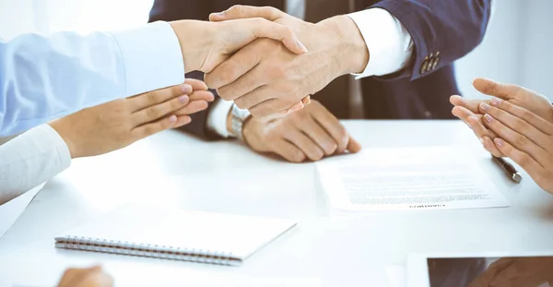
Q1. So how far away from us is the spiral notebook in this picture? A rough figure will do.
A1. Close to 989 mm.

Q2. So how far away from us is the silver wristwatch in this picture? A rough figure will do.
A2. Close to 1376 mm.

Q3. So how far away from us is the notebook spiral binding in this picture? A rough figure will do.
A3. Close to 965 mm.

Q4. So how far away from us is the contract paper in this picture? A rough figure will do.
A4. Close to 1161 mm.

